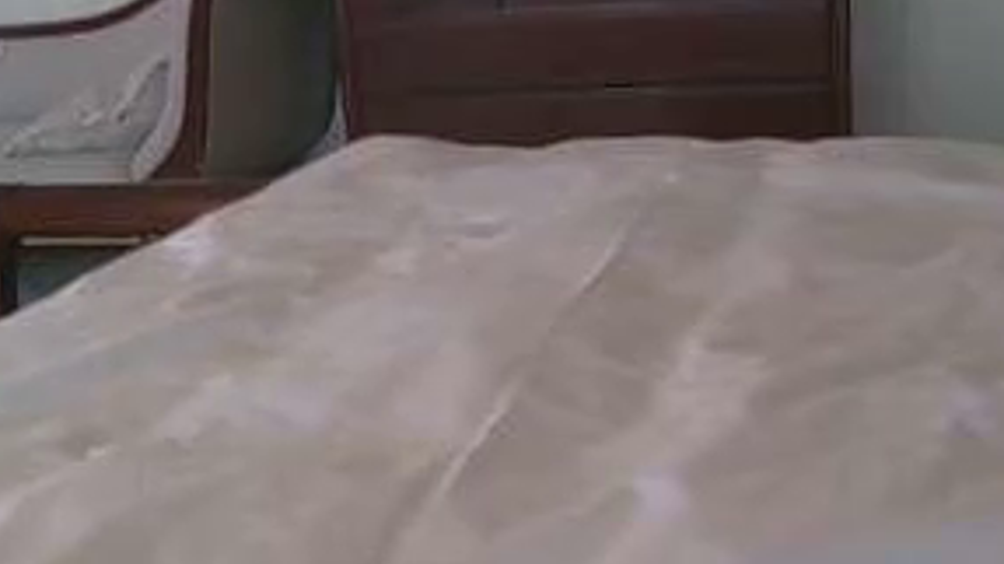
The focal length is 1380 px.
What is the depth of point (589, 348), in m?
0.896
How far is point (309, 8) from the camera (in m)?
3.219
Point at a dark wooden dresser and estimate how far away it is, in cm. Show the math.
Pixel: (617, 12)
Endpoints: (338, 14), (845, 7)
Size in the image = √((845 - 338)² + (14 - 7)²) = 507 px
Actual size ≈ 112.4 cm
Depth = focal length · actual size / size in the image = 1380 · 112.4 / 507 = 305.9 cm
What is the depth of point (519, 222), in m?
1.214
